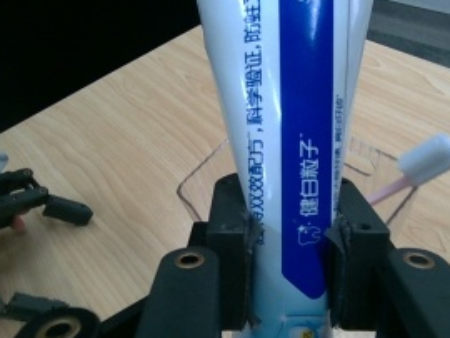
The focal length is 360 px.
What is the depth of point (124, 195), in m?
0.365
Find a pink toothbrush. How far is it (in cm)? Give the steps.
Position in the image: (417, 167)
Endpoints: (405, 153), (422, 184)
Size in the image = sqrt((422 - 405)**2 + (184 - 153)**2) = 35 px
Physical size ~ 1.7 cm
Distance = focal length * physical size / size in the image = 360 * 1.7 / 35 = 17.5 cm
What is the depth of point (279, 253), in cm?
8.0
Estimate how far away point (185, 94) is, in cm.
46.2
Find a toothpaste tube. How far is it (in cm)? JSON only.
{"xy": [304, 140], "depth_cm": 7.4}
